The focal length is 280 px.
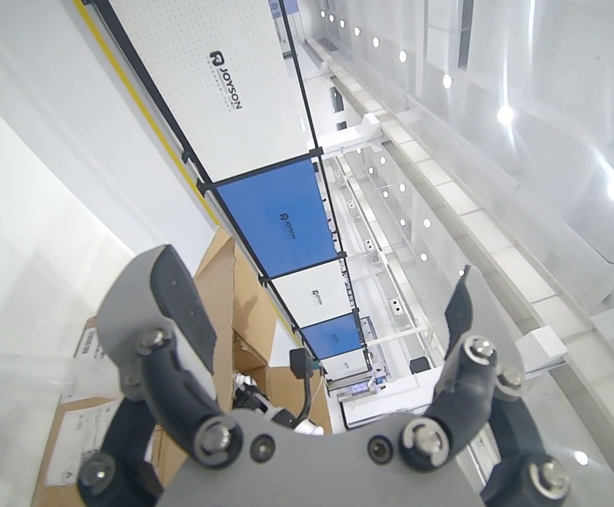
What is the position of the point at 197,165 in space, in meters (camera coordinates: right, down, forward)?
(-0.920, -0.745, 2.363)

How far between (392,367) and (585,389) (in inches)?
132.00

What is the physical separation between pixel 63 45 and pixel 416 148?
6577 millimetres

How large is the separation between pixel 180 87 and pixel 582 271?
224.24 inches

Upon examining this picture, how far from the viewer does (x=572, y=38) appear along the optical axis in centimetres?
300.8

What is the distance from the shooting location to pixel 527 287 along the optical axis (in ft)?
14.67

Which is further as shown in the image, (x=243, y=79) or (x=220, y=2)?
(x=243, y=79)

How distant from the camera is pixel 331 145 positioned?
6.80 m

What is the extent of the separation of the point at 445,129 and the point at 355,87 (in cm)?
297.9

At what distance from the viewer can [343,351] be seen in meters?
4.77

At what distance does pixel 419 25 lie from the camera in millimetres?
5248

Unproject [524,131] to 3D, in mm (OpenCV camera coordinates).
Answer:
(3491, -1961, 4156)

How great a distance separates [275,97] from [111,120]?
3.622ft

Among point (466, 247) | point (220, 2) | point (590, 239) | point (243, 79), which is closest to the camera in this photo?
point (220, 2)

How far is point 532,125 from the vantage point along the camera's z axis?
3991 mm

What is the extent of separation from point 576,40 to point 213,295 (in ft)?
16.92

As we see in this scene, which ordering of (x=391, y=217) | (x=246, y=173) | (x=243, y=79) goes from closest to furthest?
1. (x=243, y=79)
2. (x=246, y=173)
3. (x=391, y=217)

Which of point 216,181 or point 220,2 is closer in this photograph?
point 220,2

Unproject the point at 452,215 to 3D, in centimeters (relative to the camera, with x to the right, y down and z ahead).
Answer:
(320.9, -83.1, 597.3)

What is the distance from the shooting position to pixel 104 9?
63.36 inches

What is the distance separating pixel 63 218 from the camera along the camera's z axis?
1.353 ft

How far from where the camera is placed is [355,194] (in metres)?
7.34
